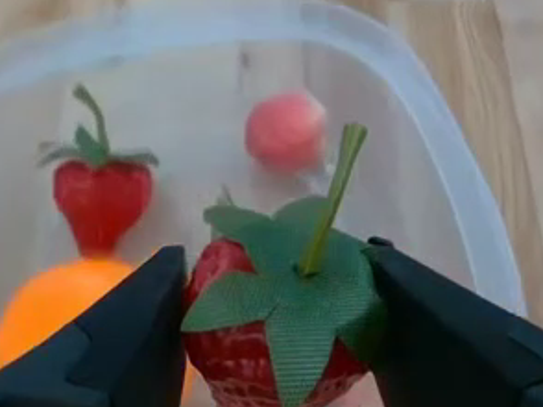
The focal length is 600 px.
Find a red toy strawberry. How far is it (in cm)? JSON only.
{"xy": [281, 324], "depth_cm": 8.0}
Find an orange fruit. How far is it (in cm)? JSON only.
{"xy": [65, 289], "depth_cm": 15.2}
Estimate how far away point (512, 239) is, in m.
0.200
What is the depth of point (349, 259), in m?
0.091
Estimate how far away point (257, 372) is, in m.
0.081
